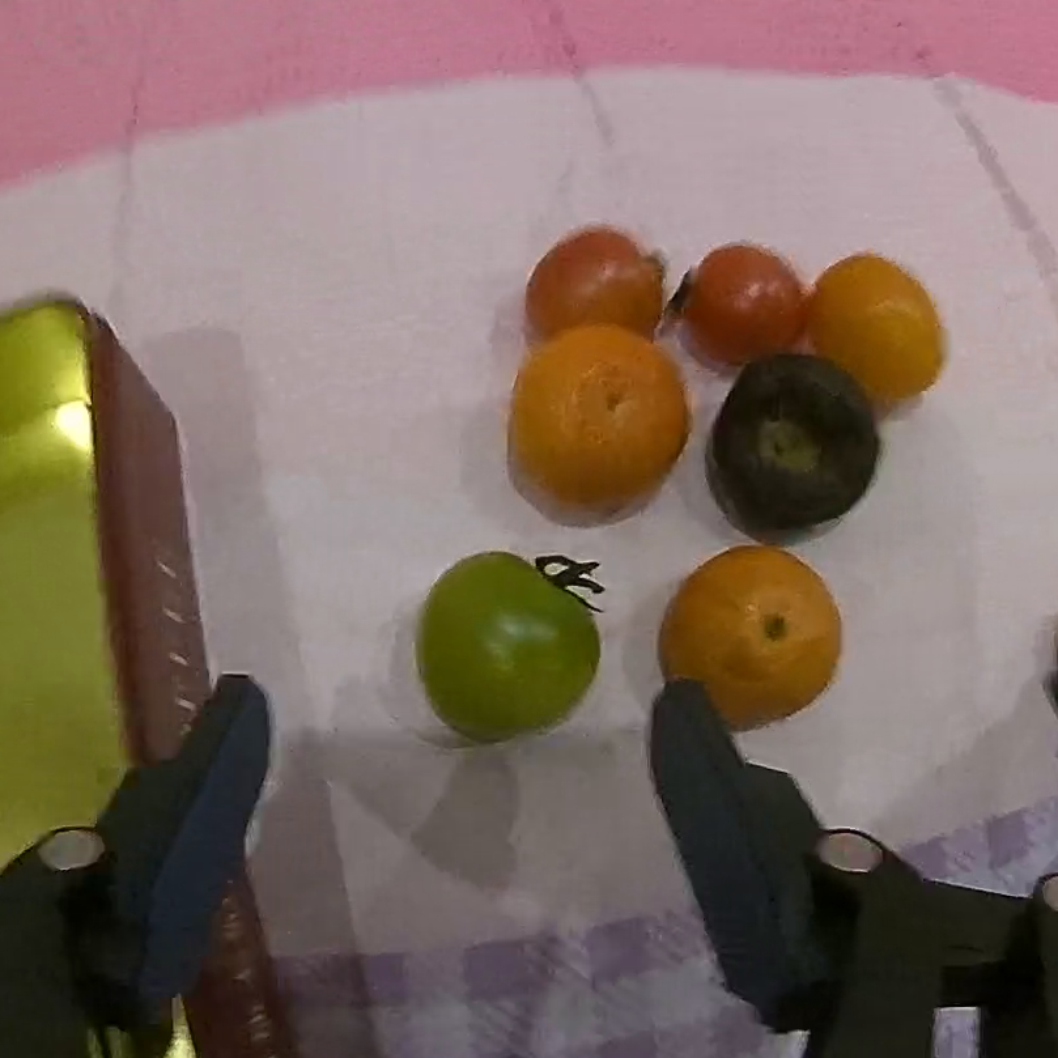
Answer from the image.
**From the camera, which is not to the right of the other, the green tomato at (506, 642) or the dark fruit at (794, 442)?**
the green tomato

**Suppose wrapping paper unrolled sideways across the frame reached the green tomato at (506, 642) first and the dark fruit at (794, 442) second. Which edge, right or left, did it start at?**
left

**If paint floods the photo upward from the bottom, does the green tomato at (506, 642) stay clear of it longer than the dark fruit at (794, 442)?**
no

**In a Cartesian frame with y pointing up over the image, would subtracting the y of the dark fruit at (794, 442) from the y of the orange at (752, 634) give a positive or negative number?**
negative

